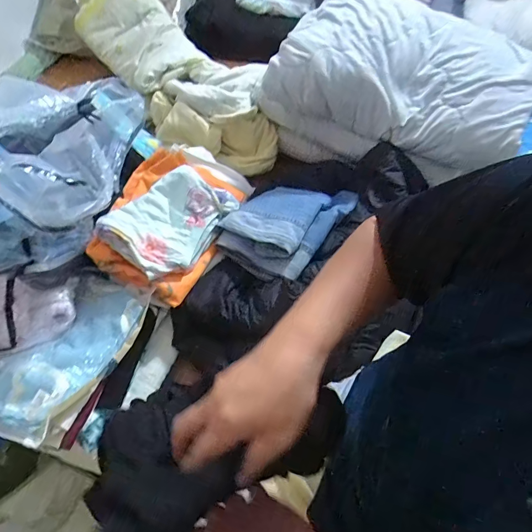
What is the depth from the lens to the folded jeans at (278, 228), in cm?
73.4
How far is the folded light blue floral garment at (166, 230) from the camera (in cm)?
68.3
